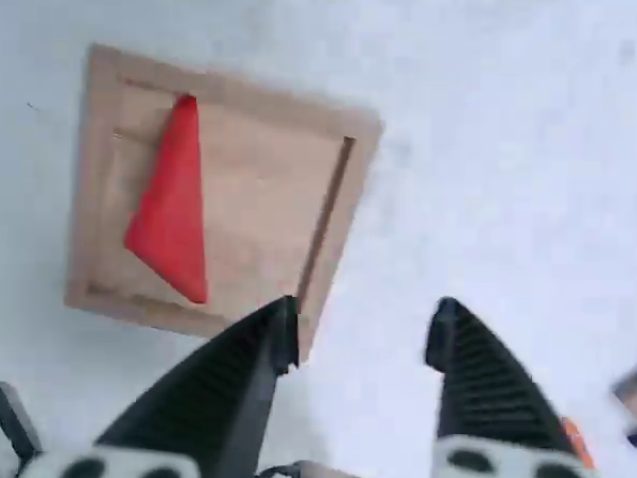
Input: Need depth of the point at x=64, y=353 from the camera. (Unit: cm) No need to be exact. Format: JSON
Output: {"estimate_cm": 24}
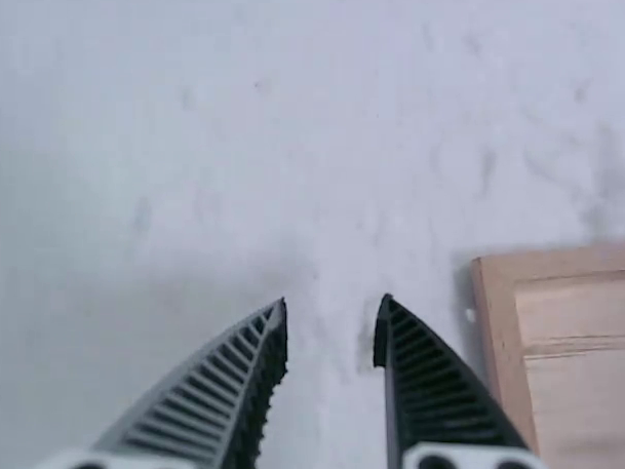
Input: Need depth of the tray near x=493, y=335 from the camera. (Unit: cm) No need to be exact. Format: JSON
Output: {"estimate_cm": 15}
